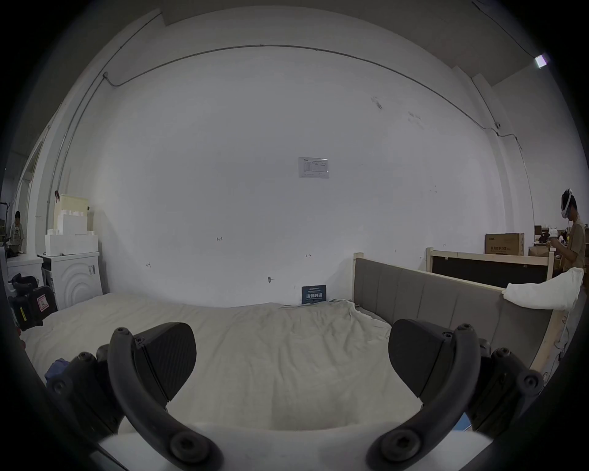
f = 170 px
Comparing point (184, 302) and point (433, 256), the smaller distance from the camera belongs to point (184, 302).
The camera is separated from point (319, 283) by 46.9 inches.
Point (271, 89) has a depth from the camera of 45.9 inches.
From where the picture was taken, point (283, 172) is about 46.2 inches away.
